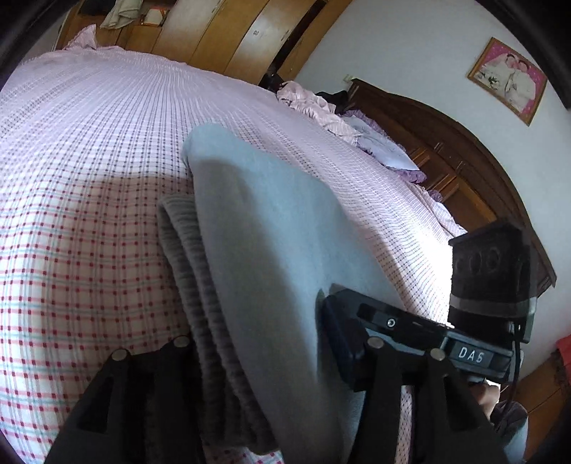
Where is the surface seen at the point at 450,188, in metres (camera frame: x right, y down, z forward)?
(0.987, -0.309, 0.913)

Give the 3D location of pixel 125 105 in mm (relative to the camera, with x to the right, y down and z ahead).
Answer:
(-201, -181, 192)

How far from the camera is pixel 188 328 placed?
0.096 metres

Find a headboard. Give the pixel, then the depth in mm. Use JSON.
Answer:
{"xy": [445, 142], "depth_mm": 936}

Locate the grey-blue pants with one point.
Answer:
(271, 250)

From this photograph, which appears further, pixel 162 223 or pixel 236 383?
pixel 162 223

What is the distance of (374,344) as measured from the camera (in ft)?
0.257

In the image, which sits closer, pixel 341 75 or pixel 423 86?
pixel 423 86

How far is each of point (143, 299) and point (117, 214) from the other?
57 millimetres

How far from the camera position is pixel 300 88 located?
1.098 m

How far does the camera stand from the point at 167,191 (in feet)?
0.454

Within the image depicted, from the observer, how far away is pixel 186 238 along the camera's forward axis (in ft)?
0.384

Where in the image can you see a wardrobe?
(228, 39)

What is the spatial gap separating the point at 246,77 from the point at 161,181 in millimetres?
2486

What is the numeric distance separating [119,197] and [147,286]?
6.7cm

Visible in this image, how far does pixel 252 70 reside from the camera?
181.8 cm

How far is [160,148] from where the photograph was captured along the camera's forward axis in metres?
0.168

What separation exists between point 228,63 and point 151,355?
256.0 cm

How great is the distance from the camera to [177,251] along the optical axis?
116 millimetres

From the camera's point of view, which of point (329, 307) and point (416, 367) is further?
point (329, 307)
